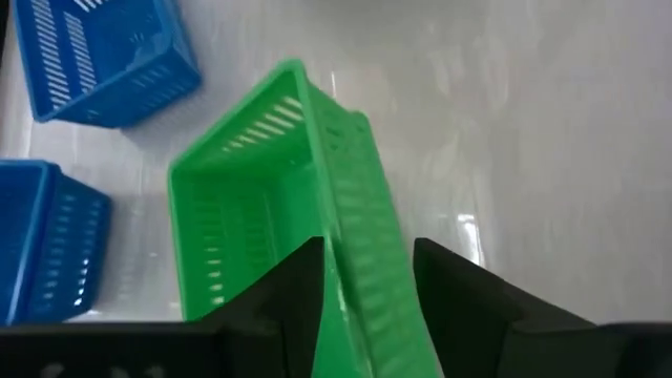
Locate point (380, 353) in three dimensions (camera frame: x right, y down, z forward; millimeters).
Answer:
(15, 57, 120)

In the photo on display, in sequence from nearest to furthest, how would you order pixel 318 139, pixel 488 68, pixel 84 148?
1. pixel 318 139
2. pixel 488 68
3. pixel 84 148

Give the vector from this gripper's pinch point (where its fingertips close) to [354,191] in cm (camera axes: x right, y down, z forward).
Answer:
(-0.4, -1.9, 3.0)

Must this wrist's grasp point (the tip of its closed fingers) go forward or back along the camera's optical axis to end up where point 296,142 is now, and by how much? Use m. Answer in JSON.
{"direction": "forward", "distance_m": 0.083}

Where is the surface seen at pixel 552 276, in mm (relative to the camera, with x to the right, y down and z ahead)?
(128, 51, 202)

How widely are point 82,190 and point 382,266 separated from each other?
0.230 meters

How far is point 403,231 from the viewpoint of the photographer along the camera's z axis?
0.225 m

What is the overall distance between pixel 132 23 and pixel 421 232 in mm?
313

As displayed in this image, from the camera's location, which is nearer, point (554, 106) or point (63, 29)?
point (554, 106)

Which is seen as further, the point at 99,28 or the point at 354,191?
the point at 99,28

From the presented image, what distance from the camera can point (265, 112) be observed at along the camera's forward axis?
165 millimetres

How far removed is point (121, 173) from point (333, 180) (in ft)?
0.782

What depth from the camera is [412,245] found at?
221 millimetres

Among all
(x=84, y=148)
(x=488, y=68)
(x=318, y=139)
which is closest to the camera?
(x=318, y=139)

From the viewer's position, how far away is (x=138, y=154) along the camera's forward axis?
0.281 meters

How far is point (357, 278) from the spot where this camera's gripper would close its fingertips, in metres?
0.016

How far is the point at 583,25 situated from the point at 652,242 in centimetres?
14.3

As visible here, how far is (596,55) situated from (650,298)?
0.497 feet

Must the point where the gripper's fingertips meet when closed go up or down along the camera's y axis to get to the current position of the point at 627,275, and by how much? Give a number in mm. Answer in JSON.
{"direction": "down", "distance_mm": 29}

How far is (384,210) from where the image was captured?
165 mm

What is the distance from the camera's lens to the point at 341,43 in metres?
0.258

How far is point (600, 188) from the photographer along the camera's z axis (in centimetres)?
20.4

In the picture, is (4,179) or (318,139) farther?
(4,179)

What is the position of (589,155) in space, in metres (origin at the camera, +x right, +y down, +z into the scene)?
(0.155, -0.023, 0.208)

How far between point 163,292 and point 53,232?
0.268ft

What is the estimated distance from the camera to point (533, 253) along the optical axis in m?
0.207

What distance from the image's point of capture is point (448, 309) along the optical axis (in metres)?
0.079
